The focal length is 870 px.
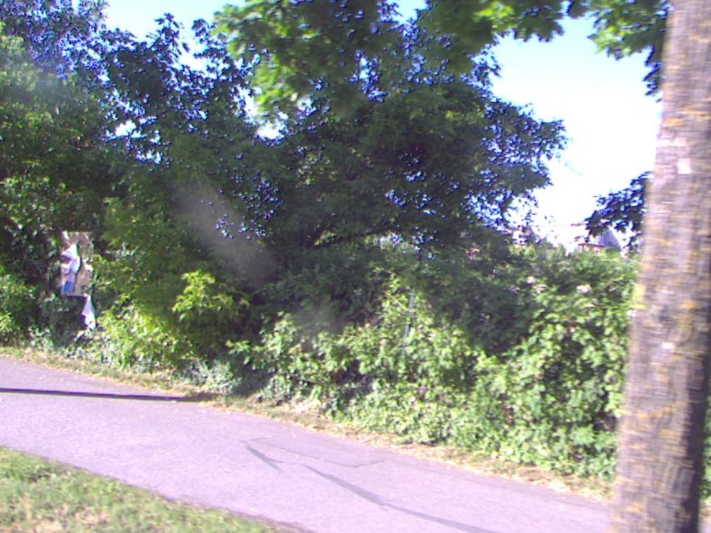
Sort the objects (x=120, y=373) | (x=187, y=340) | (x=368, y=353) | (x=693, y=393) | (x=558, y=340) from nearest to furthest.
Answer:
1. (x=693, y=393)
2. (x=558, y=340)
3. (x=368, y=353)
4. (x=187, y=340)
5. (x=120, y=373)

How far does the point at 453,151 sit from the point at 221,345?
384cm

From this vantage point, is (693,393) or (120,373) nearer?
(693,393)

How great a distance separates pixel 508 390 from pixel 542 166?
12.2ft

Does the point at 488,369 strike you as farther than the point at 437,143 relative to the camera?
No

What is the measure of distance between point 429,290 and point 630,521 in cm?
362

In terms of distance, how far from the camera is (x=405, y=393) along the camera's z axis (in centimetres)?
913

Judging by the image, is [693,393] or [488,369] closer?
[693,393]

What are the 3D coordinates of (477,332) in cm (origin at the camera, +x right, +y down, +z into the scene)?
(125, 64, 873)

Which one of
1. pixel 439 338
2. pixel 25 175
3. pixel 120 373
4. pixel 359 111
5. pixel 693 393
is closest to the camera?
pixel 693 393

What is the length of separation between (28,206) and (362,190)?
489 centimetres

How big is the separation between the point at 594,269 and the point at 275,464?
3.53 m

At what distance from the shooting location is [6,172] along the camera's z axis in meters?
14.4

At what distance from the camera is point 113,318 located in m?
11.2

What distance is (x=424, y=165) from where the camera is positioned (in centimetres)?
1187

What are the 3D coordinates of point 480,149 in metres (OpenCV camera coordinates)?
(1.60, -1.42, 11.10)

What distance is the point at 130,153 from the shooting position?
48.6ft

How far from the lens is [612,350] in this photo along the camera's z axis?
7686 millimetres

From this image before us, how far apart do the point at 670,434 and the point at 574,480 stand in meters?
5.37

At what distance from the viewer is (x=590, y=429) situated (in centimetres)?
804

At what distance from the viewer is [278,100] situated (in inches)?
215

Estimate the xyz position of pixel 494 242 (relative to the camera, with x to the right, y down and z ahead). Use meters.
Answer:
(1.68, -0.27, 10.35)

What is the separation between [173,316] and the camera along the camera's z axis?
10685 millimetres
